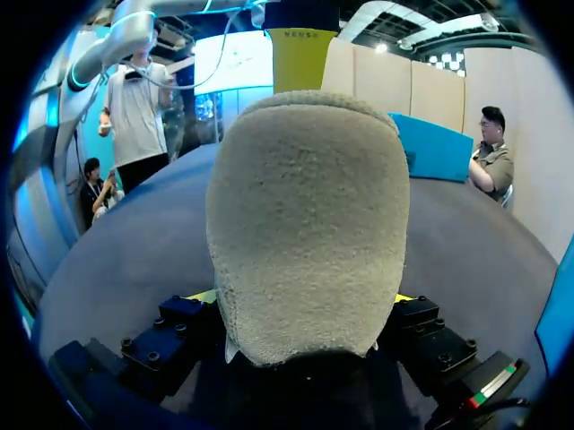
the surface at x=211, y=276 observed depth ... 5.7 in
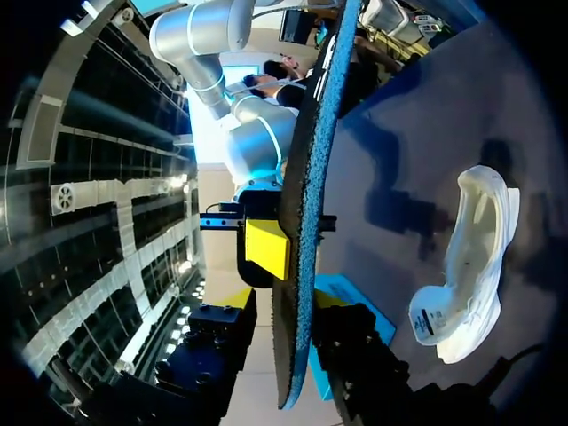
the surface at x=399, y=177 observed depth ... 15.2 in
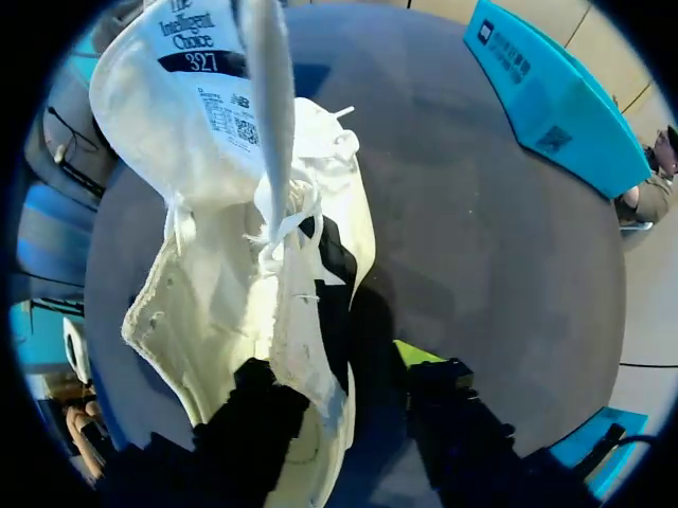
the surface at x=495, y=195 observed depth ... 7.2 in
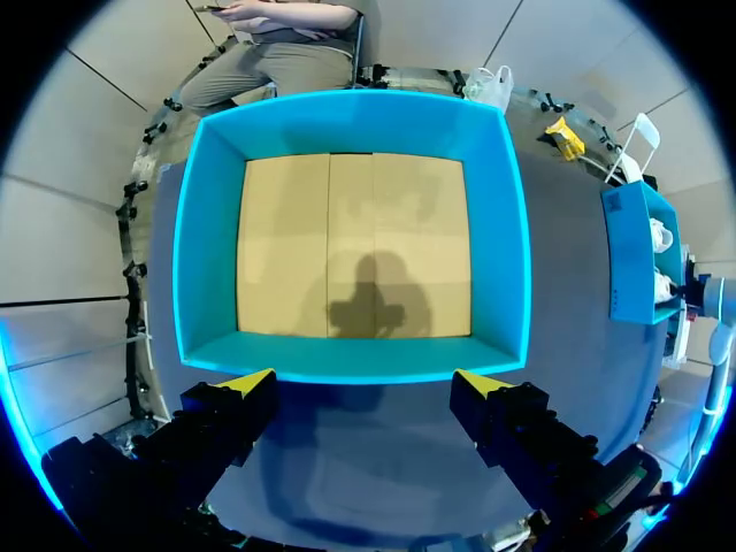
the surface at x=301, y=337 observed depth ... 13.2 in
